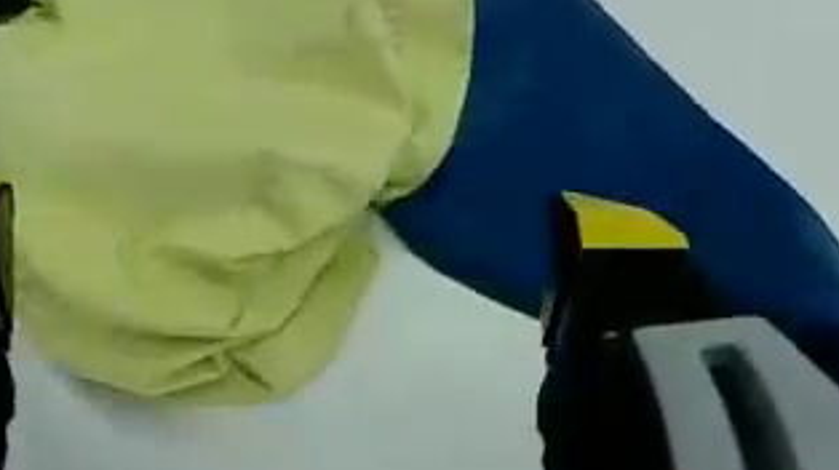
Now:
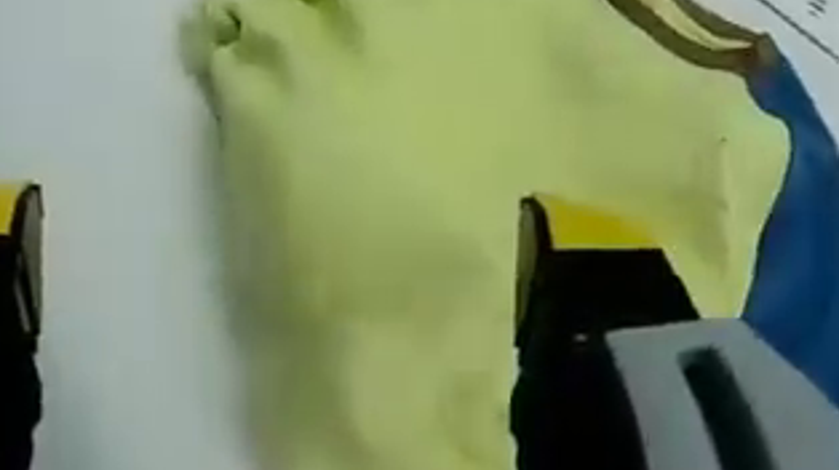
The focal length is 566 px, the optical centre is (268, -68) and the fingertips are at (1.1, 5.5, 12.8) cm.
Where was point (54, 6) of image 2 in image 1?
out of view
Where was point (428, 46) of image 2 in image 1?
[130, 18]
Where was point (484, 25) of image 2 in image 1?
out of view
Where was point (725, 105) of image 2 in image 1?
out of view
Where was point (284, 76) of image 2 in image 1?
[17, 80]
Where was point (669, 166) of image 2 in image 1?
[337, 36]
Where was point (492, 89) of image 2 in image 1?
[180, 31]
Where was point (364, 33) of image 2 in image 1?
[76, 25]
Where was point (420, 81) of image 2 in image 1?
[122, 44]
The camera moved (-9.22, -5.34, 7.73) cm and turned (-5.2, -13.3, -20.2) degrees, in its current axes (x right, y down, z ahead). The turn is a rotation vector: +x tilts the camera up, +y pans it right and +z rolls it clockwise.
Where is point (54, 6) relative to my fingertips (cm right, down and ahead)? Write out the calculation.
In image 1: out of view, so can't triangulate
Depth by eye ≈ 32.1 cm
Right of the camera ≈ -12.8 cm
Down from the camera ≈ 4.4 cm
From the fingertips = (right, down, depth) - fingertips = (-12.8, 4.4, 32.1) - (1.1, 5.5, 12.8) = (-13.9, -1.1, 19.3) cm
Between the fingers? no
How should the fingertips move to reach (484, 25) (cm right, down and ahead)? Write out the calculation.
In image 1: out of view, so can't triangulate
Depth by eye ≈ 27.1 cm
Right of the camera ≈ 11.0 cm
Down from the camera ≈ 4.7 cm
From the fingertips = (right, down, depth) - fingertips = (11.0, 4.7, 27.1) - (1.1, 5.5, 12.8) = (9.9, -0.8, 14.3) cm
Between the fingers? no
